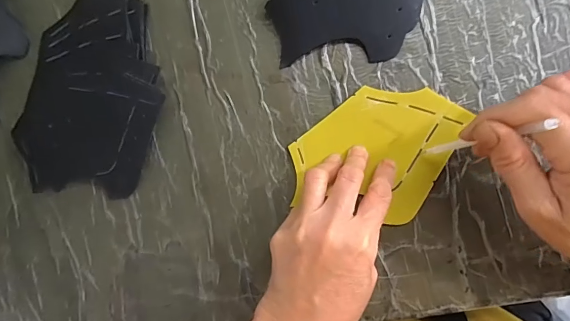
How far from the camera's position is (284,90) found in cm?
31.8

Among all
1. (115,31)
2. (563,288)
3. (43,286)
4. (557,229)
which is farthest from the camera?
(43,286)

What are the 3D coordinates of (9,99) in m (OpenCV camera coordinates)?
(-0.263, -0.058, 0.361)

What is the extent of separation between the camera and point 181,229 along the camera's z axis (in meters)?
0.336

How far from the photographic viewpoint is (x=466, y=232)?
29.4 cm

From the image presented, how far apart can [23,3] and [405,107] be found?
35.6 cm

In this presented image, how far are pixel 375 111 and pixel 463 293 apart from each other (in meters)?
0.158

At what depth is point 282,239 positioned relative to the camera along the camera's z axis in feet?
0.839

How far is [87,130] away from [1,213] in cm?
13.2

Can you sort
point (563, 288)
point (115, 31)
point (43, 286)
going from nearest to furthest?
point (563, 288), point (115, 31), point (43, 286)

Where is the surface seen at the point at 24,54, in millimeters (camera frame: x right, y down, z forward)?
(-246, -100, 357)

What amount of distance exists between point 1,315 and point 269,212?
288 millimetres

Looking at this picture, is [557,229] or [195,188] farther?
[195,188]

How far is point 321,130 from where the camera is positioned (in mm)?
311

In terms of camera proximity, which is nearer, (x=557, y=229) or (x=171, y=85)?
(x=557, y=229)

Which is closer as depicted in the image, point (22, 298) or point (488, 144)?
point (488, 144)

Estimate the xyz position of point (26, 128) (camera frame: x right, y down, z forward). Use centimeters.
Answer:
(-22.7, -2.8, 33.2)

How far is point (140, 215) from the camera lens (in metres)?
0.342

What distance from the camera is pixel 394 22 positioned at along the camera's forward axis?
11.65 inches

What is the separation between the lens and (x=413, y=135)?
299 mm

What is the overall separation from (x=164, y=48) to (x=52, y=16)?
4.47 inches

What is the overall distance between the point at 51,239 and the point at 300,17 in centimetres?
30.7

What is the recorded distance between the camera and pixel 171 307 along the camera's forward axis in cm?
33.8
